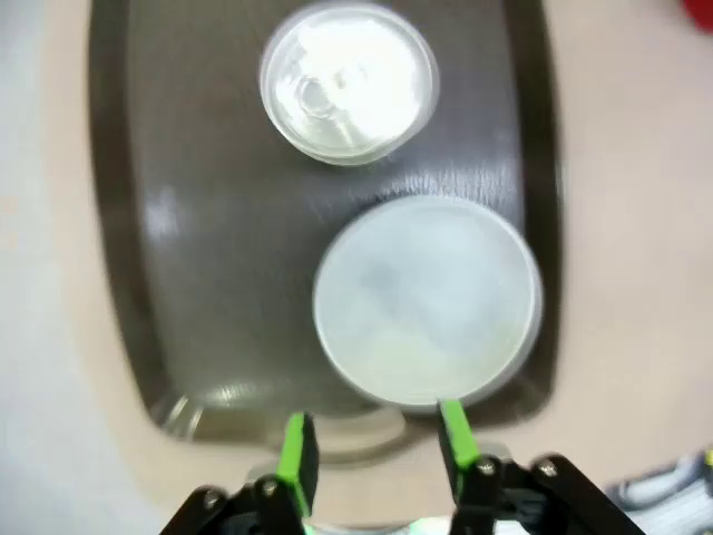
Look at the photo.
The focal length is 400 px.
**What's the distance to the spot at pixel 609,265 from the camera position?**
10.0in.

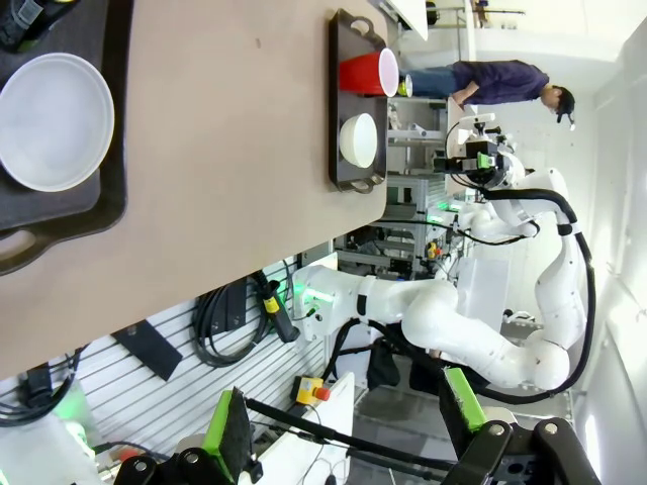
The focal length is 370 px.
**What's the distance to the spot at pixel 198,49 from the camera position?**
16.9in.

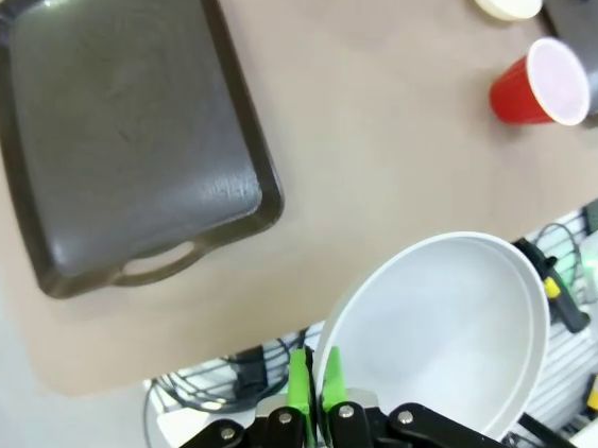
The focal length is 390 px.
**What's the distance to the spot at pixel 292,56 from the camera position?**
15.7in.

